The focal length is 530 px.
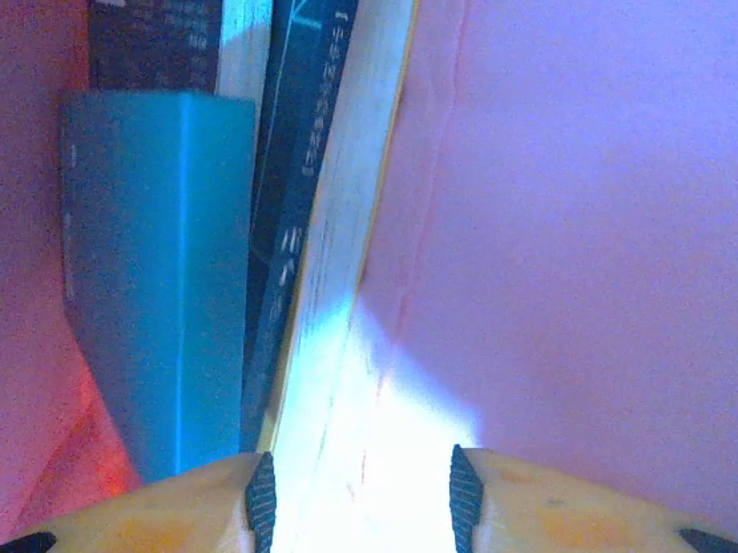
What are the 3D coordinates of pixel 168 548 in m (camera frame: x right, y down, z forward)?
(-0.024, 0.032, 0.060)

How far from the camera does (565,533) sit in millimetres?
64

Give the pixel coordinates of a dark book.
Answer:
(305, 146)

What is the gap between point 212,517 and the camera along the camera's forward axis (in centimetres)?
6.6

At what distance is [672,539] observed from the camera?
61 millimetres

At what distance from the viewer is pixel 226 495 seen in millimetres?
72

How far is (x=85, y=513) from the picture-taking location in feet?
0.220

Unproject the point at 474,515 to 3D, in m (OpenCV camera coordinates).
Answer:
(0.016, 0.036, 0.080)

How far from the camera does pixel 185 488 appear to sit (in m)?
0.074

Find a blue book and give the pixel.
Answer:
(158, 279)

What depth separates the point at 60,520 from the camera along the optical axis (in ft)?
0.215

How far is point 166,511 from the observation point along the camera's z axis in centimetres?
6.9
